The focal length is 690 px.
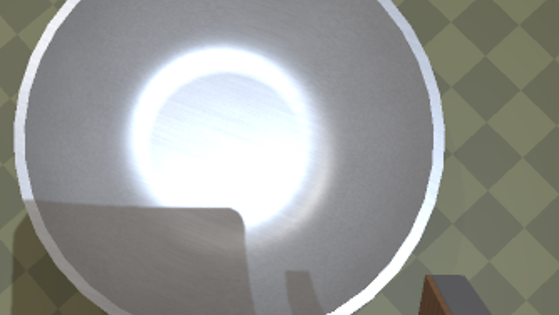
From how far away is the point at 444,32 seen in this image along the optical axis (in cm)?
23.9

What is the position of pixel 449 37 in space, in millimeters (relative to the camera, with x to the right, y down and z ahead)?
(56, -40, 239)

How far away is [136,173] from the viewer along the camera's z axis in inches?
8.55

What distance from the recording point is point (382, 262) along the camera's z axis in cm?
19.3

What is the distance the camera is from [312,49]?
223mm

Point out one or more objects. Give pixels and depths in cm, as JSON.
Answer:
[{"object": "bowl", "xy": [228, 139], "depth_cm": 22.2}]

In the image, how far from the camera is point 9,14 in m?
0.226

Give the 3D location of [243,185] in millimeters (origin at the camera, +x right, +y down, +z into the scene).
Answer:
(-12, 9, 220)

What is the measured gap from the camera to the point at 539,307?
22.6cm

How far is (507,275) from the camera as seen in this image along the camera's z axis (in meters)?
0.227

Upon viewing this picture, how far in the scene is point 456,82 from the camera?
0.775 feet
